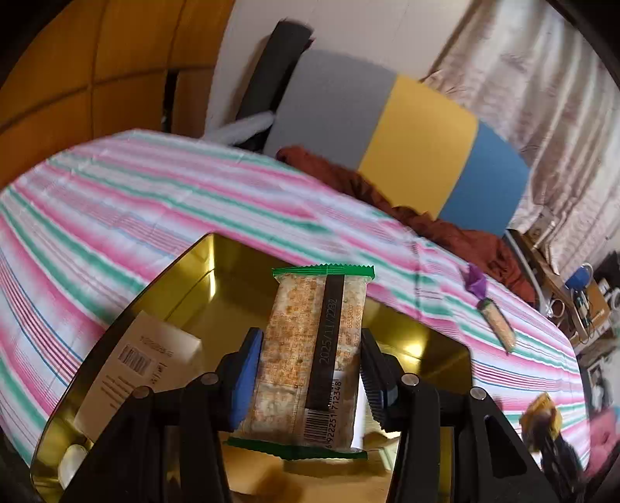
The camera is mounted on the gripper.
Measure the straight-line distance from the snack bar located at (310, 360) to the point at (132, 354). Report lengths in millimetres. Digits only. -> 109
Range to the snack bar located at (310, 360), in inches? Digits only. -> 3.9
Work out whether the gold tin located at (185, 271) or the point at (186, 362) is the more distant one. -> gold tin located at (185, 271)
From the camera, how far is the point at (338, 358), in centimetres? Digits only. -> 9.8
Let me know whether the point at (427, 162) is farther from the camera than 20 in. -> yes
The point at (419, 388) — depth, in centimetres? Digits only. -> 6.8
